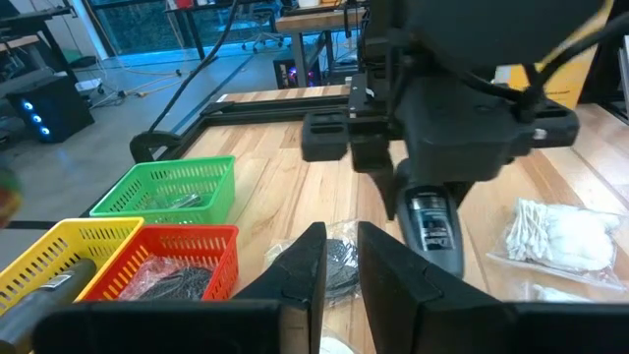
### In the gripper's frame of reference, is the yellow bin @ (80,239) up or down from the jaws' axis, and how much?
Down by 13.4 cm

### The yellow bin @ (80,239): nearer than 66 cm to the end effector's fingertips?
Yes

